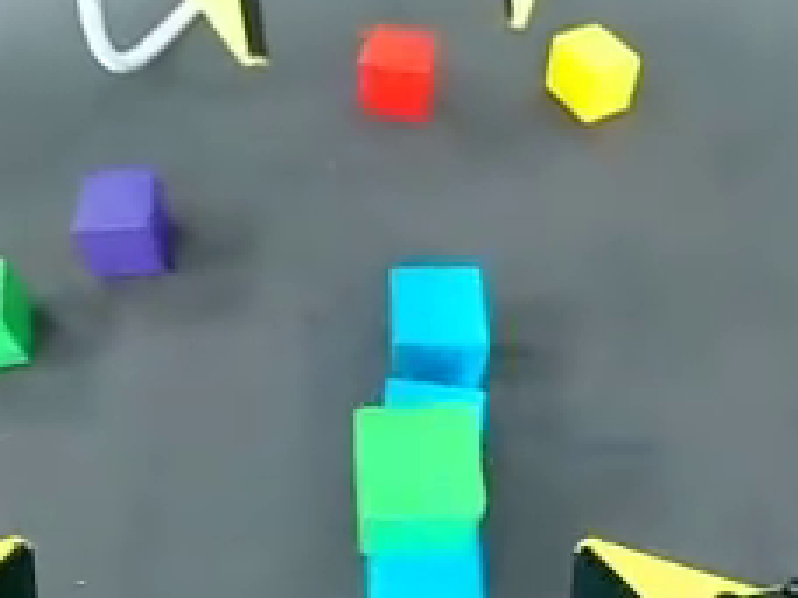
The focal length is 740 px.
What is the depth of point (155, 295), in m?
0.28
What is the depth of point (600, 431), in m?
0.24
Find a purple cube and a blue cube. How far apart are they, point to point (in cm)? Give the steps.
Purple cube: at (124, 229), depth ≈ 26.3 cm
Blue cube: at (435, 299), depth ≈ 23.6 cm
Offset in the image plane ≈ 11.2 cm
Depth offset = 26.3 − 23.6 = 2.7 cm
Straight-line distance = √(offset in the image plane² + depth offset²) = √(11.2² + 2.7²) = 11.5 cm
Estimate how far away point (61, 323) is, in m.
0.27
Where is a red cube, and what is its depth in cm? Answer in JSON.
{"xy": [397, 71], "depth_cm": 31.2}
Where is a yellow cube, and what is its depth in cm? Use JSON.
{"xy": [593, 75], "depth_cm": 31.0}
